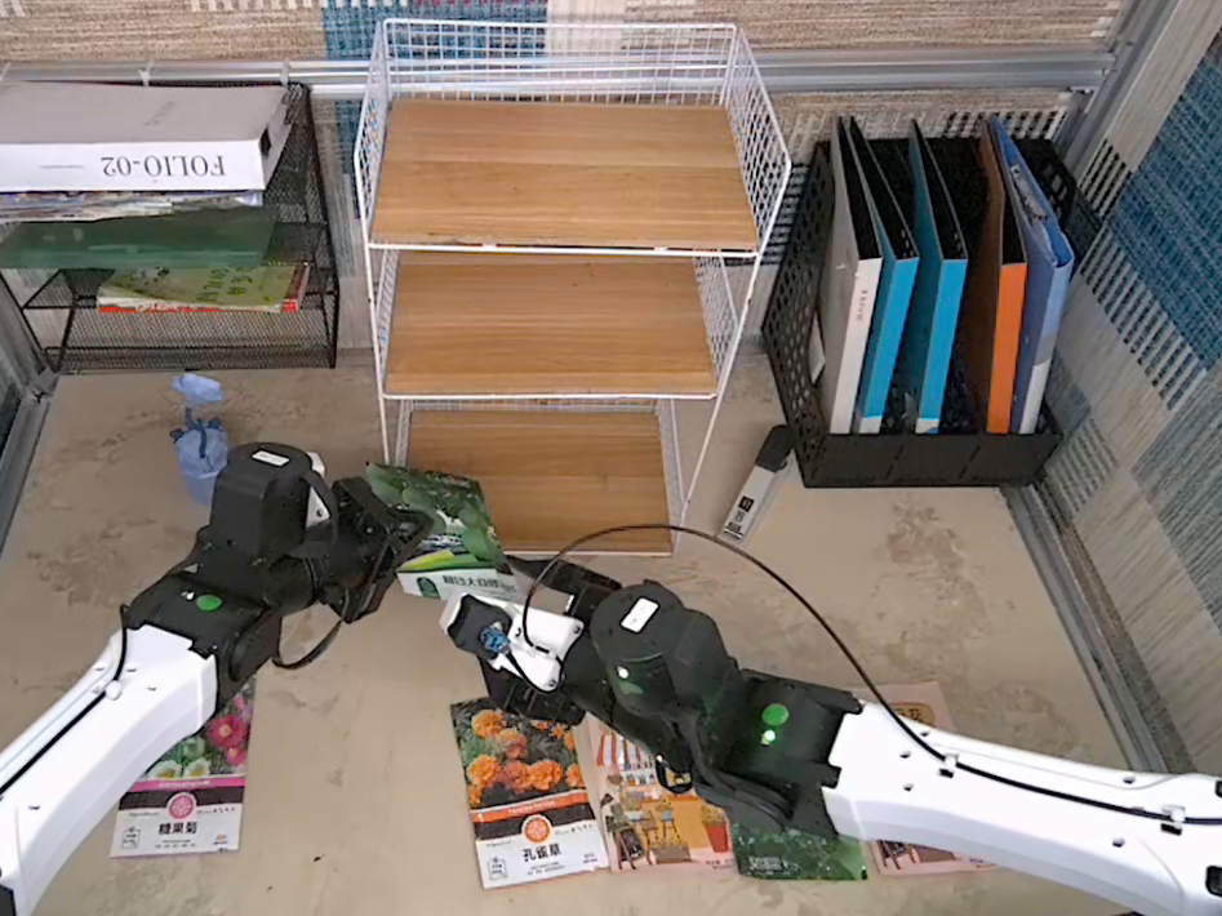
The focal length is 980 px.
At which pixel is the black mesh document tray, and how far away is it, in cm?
(80, 338), 122.2 cm
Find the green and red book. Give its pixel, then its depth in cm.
(279, 290), 102.9 cm
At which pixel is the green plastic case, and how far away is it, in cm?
(244, 241), 101.5 cm
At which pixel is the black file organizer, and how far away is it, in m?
(914, 287), 0.899 m
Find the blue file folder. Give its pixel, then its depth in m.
(1045, 257), 0.886 m
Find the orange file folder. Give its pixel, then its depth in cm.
(1004, 372), 98.9 cm
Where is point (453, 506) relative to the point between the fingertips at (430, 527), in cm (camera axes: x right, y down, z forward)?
1.9, -1.6, 2.6
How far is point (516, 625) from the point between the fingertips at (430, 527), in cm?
21.9
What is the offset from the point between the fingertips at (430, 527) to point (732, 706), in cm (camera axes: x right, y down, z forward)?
19.0, 8.9, -23.8
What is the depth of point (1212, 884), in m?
0.429
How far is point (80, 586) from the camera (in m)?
1.038
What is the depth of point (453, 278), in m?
0.968
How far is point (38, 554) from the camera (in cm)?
106.0
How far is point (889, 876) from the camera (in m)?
0.839
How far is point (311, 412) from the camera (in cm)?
117.3
